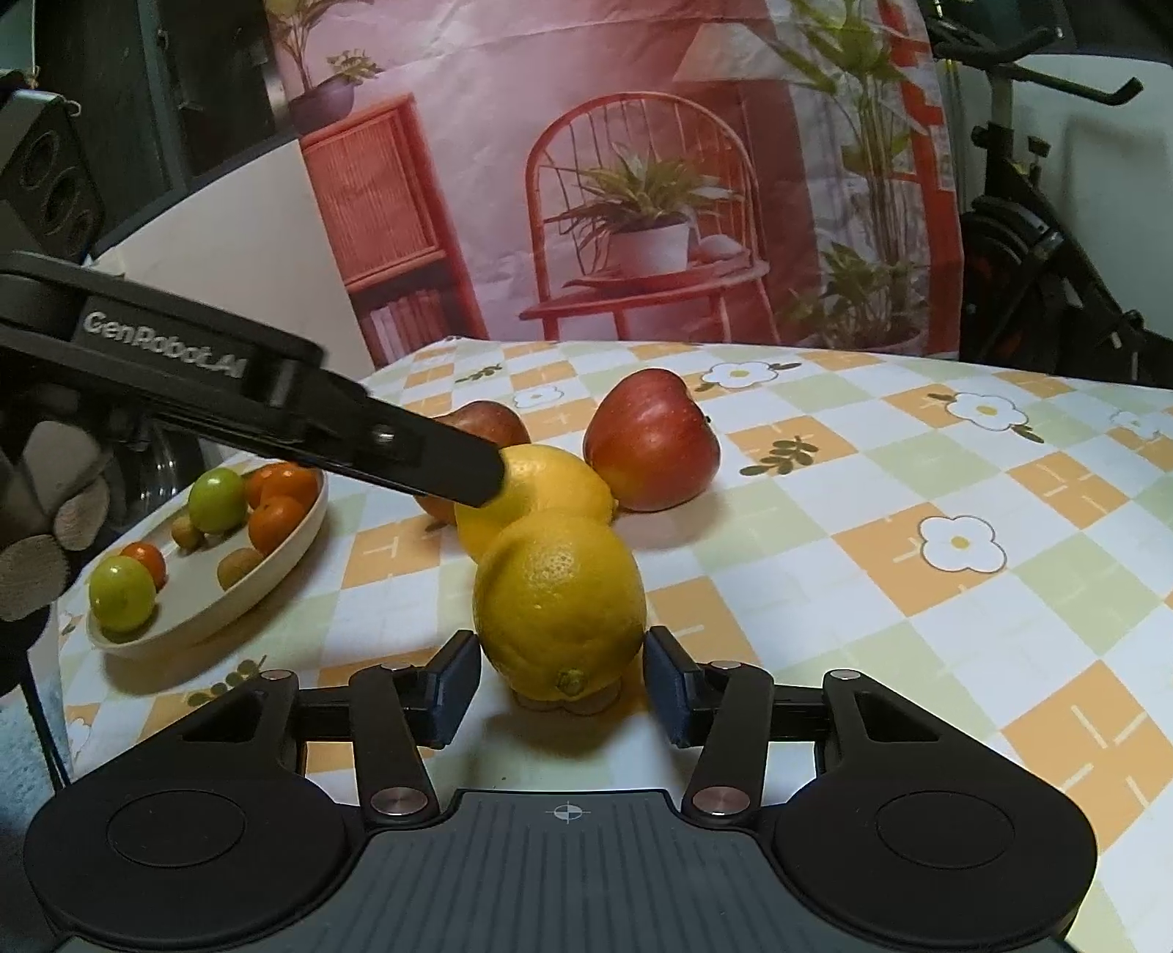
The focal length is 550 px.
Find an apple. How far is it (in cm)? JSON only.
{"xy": [649, 441], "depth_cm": 21.8}
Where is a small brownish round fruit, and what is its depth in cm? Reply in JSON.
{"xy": [238, 564], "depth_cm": 25.8}
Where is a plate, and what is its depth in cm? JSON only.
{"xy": [201, 613], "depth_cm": 22.1}
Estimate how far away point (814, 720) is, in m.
0.082
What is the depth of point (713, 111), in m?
0.728
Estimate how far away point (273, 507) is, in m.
0.287
